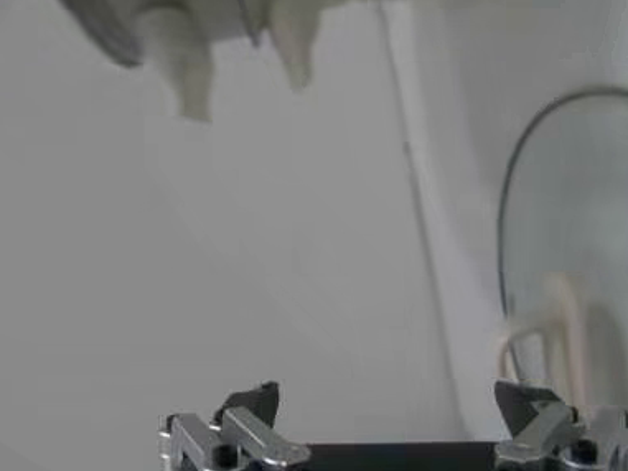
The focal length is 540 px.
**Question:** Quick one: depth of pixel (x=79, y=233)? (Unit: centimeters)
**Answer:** 62.4 centimeters

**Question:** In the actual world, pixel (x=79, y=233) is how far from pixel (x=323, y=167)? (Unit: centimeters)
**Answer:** 28.1 centimeters

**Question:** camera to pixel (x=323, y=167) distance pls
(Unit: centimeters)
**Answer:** 62.3 centimeters

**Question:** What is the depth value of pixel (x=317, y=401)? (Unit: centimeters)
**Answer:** 64.8 centimeters

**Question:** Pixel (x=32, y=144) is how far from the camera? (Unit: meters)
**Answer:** 0.613 meters

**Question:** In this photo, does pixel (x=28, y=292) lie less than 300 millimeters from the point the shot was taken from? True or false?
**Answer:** False

